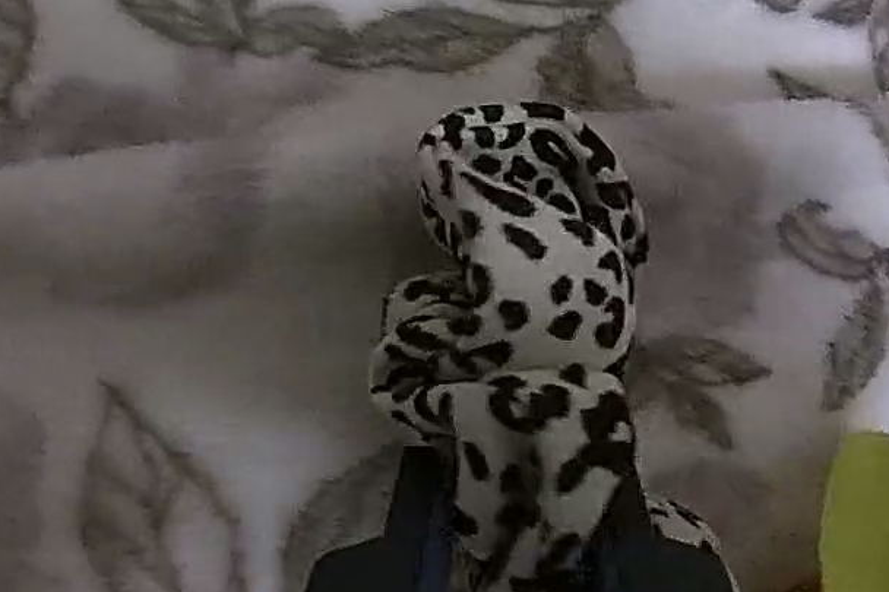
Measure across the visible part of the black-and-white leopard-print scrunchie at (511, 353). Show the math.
Actual span ≈ 3.6 cm
Opposite edges: (373, 396), (627, 400)
Apparent span = √((627 - 373)² + (400 - 396)²) = 254 px
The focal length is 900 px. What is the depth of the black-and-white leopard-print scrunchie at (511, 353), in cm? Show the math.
Distance = focal length × actual span / apparent span = 900 × 3.6 / 254 = 12.8 cm
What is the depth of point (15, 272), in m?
0.13
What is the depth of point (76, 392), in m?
0.14
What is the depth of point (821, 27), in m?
0.20
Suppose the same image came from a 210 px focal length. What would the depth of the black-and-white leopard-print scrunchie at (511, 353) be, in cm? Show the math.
Distance = focal length × actual span / apparent span = 210 × 3.6 / 254 = 3.0 cm
